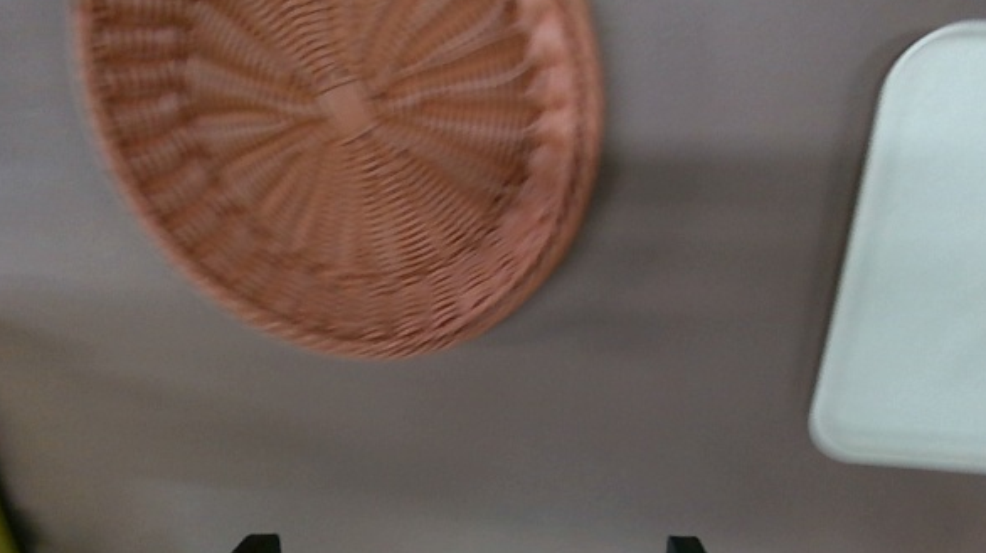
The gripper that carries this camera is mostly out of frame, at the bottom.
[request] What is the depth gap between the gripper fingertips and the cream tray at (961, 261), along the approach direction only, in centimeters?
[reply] about 23.0 cm
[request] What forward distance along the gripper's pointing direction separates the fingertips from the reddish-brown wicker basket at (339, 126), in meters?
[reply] about 0.260 m
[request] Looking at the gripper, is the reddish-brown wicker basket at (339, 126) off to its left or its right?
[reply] left
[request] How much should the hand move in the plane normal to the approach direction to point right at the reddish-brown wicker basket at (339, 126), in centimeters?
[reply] left 10.1 cm, up 13.9 cm
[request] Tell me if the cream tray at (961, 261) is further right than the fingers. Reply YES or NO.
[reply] YES
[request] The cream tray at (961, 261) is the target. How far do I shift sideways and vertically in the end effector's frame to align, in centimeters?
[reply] right 26.9 cm, up 5.9 cm
